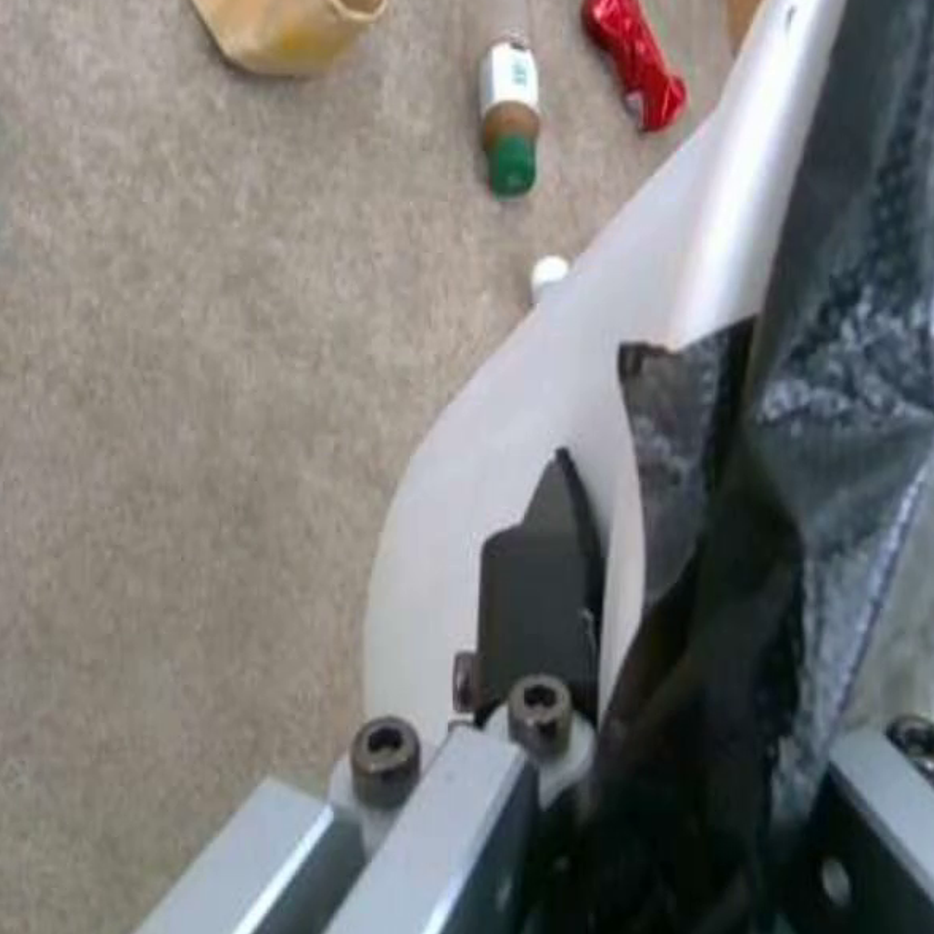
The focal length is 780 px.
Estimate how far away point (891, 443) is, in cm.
7.5
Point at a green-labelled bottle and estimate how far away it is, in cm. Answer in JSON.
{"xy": [509, 113], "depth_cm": 63.4}
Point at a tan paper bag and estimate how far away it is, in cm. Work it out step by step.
Position in the image: (280, 3)
Edges: (196, 12), (385, 12)
Size in pixels = 385 - 196 = 189 px
Real size ≈ 12.5 cm
Depth = focal length × real size / size in pixels = 780 × 12.5 / 189 = 51.6 cm
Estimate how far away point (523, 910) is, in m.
0.092
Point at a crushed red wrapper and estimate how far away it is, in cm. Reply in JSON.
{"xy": [634, 50], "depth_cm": 78.8}
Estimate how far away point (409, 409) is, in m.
0.547
